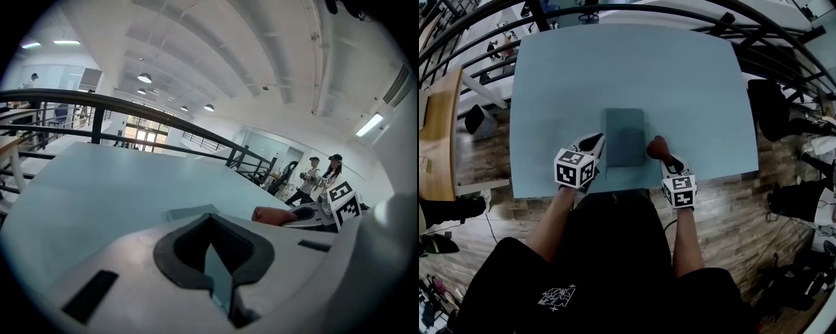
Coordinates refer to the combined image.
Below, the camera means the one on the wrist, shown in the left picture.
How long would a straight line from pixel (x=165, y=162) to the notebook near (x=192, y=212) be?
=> about 36.9 centimetres
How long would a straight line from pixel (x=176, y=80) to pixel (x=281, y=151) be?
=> about 648.4 centimetres
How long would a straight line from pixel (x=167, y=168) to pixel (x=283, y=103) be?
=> about 480.7 centimetres
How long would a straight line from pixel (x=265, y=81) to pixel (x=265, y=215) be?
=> about 434.0 centimetres
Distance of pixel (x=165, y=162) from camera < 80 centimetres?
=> yes
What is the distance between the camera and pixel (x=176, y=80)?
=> about 388.5 centimetres
